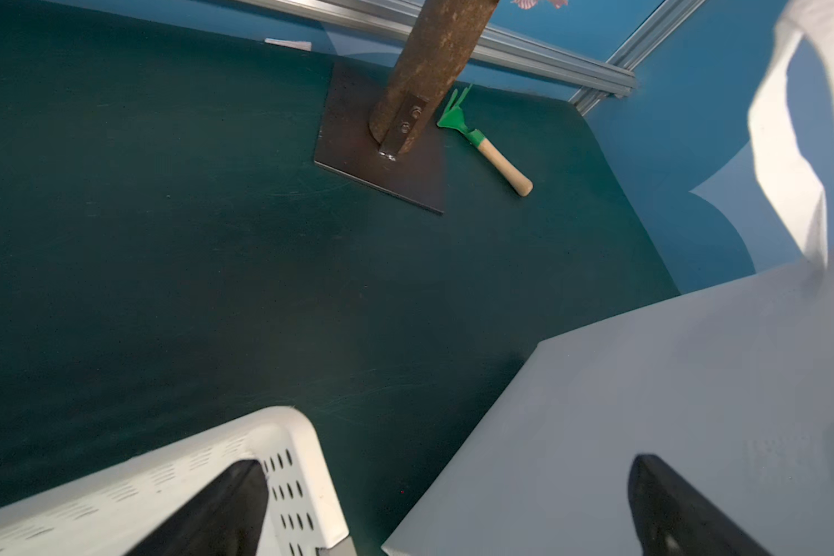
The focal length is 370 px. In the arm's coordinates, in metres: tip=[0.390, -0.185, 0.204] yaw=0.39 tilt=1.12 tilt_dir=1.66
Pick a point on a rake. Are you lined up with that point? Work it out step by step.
Rake: at (477, 143)
Spot straight below the gripper: (331, 480)
Gap right in the picture ≈ 0.147 m
Gap up in the picture ≈ 0.349 m
Picture right, in the arm's axes = (cos(yaw), sin(yaw)) = (cos(0.39), sin(0.39)) = (0.925, 0.380)
Picture up, in the arm's axes = (-sin(yaw), cos(yaw)) = (-0.380, 0.925)
Move = gap right * picture right + gap up * picture up = 0.147 * (0.925, 0.380) + 0.349 * (-0.380, 0.925) = (0.003, 0.379) m
Goal = tip + move = (0.390, -0.185) + (0.003, 0.379) = (0.393, 0.194) m
Length of the move = sqrt(0.003^2 + 0.379^2) = 0.379 m
Lined up (within 0.02 m)? 0.379 >= 0.02, so no
